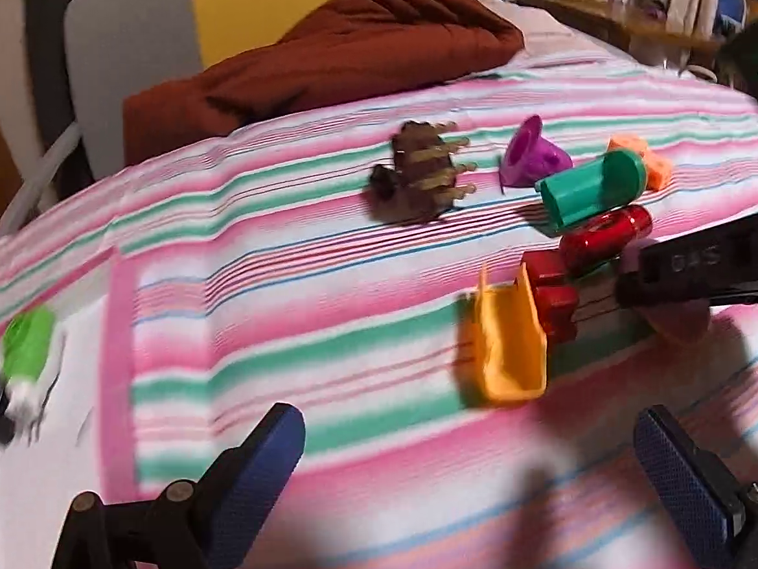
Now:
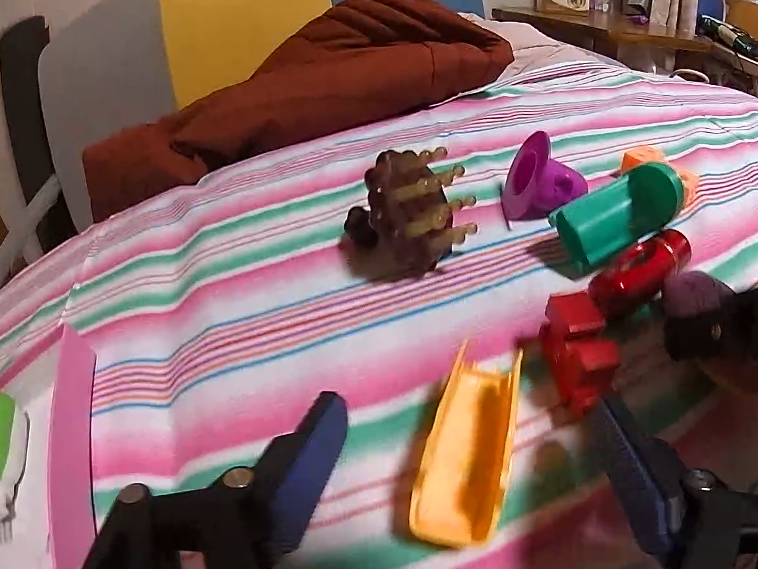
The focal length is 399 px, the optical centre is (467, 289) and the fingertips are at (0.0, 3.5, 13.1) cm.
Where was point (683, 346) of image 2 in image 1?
[627, 295]
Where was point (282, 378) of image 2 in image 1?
[310, 292]
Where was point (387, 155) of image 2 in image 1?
[408, 125]
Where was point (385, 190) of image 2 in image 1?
[406, 152]
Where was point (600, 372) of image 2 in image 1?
[562, 309]
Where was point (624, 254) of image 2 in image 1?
[592, 220]
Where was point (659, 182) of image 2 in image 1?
[626, 165]
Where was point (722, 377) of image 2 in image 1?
[661, 327]
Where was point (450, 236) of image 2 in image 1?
[453, 193]
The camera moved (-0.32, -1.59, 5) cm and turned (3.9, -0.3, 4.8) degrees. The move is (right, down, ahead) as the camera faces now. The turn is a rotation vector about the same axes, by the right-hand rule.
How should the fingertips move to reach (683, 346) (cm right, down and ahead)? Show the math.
In image 1: (627, 295)
Lens distortion: too large to triangulate
Estimated depth ≈ 14.6 cm
Right of the camera ≈ 8.9 cm
Down from the camera ≈ 2.3 cm
Offset = (right, down, depth) - fingertips = (8.9, 2.3, 14.6) - (0.0, 3.5, 13.1) = (8.9, -1.2, 1.5) cm
Would the fingertips close on that exact spot? no
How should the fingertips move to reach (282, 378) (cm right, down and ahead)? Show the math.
In image 1: (310, 292)
Lens distortion: too large to triangulate
Estimated depth ≈ 15.9 cm
Right of the camera ≈ -8.2 cm
Down from the camera ≈ 3.9 cm
Offset = (right, down, depth) - fingertips = (-8.2, 3.9, 15.9) - (0.0, 3.5, 13.1) = (-8.2, 0.4, 2.8) cm
Would the fingertips close on that exact spot? no
